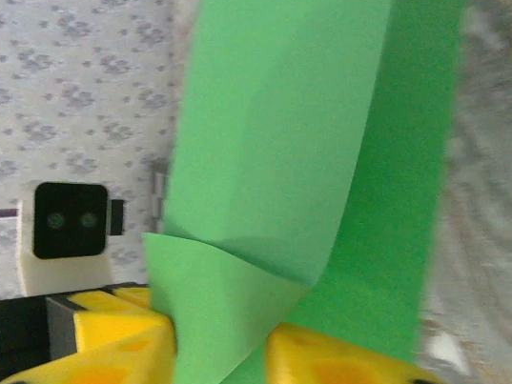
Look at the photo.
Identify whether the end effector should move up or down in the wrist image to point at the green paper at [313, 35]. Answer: Up
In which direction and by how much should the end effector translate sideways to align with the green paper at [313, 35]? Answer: 2.2cm to the right
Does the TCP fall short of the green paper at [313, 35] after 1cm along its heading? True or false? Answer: True
